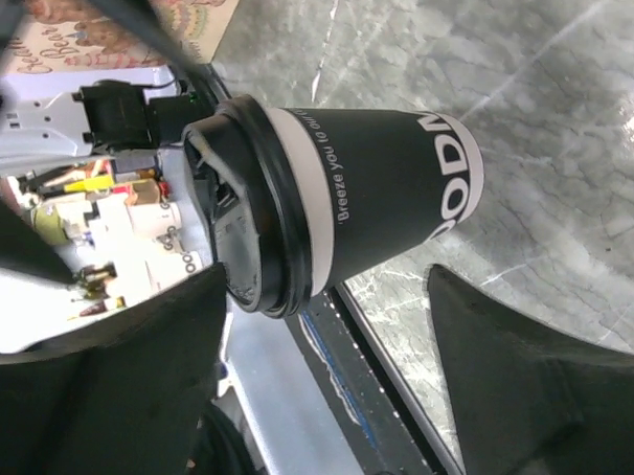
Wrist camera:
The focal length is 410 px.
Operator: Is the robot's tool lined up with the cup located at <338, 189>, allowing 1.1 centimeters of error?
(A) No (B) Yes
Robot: (A)
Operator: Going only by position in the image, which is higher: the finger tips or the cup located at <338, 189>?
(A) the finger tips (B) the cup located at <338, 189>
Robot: (B)
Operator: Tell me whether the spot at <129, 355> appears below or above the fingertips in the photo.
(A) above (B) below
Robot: (B)
